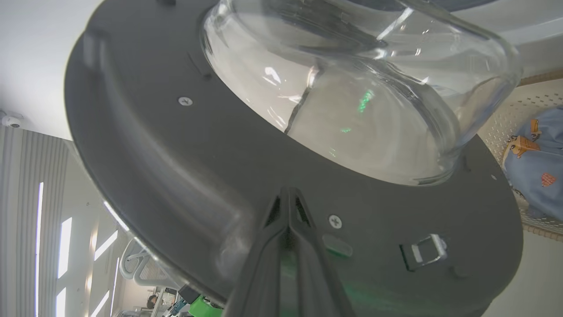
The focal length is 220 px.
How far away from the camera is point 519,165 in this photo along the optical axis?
1.221 ft

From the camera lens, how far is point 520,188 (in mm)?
367

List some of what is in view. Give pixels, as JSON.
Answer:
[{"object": "washing machine door", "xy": [175, 175]}]
